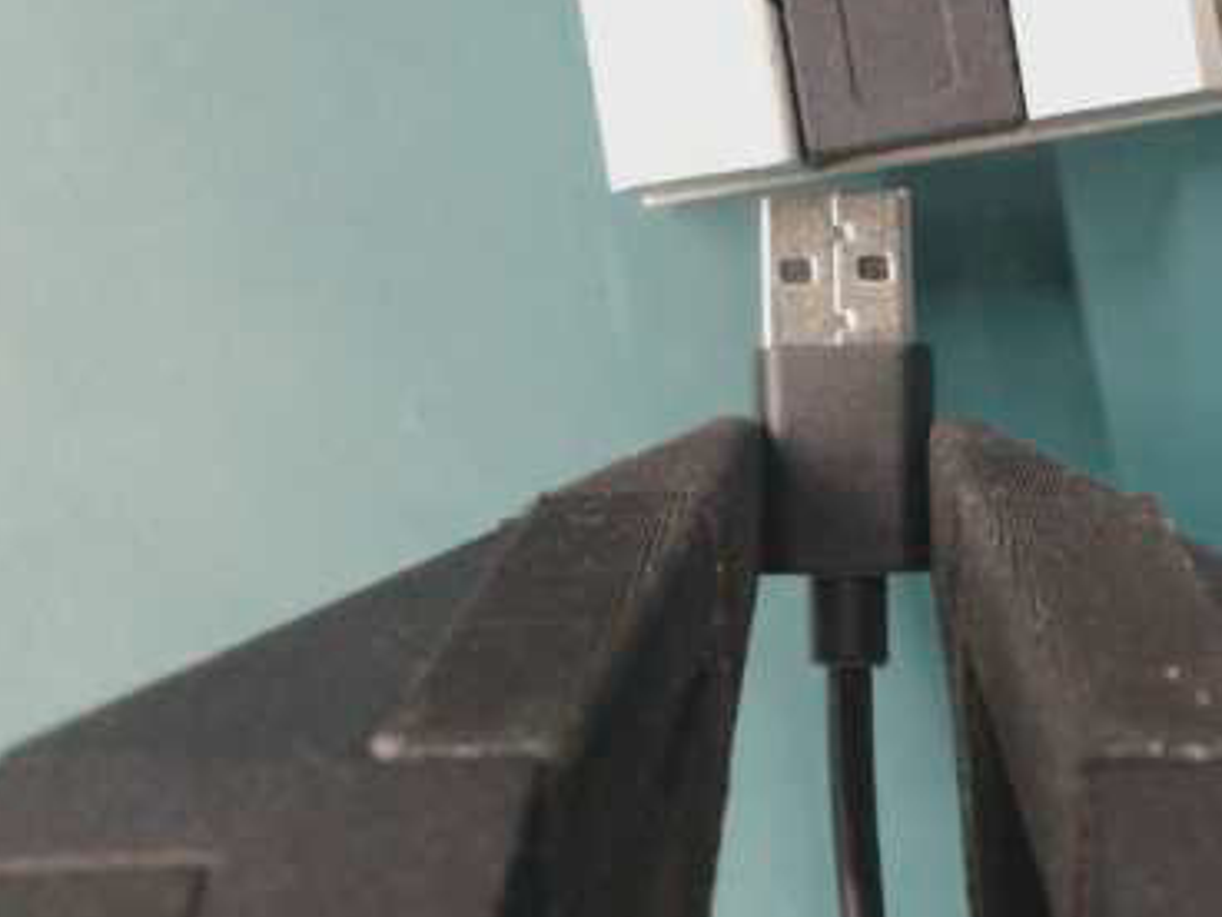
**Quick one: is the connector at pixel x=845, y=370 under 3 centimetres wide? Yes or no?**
Yes.

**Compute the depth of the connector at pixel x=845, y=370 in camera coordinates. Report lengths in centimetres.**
16.4 centimetres.

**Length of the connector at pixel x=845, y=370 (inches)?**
1.1 inches.

